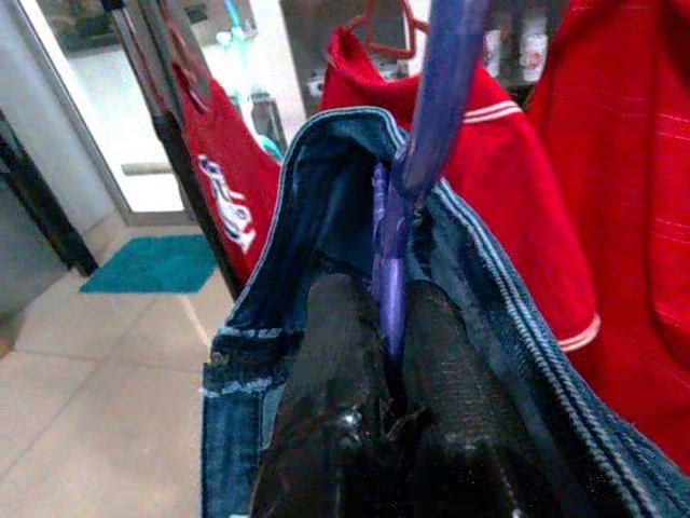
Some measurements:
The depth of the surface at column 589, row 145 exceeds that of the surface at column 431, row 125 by 0.386 m.
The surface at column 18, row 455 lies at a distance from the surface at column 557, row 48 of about 1.390 m.
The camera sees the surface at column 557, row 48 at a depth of 0.446 m.
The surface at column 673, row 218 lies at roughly 0.384 m from the camera.
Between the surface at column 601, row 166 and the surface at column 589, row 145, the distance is 0.026 m.
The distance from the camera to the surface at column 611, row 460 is 0.068 m.
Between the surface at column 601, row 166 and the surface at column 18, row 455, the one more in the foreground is the surface at column 601, row 166.
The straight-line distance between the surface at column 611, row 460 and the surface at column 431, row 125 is 0.059 m.
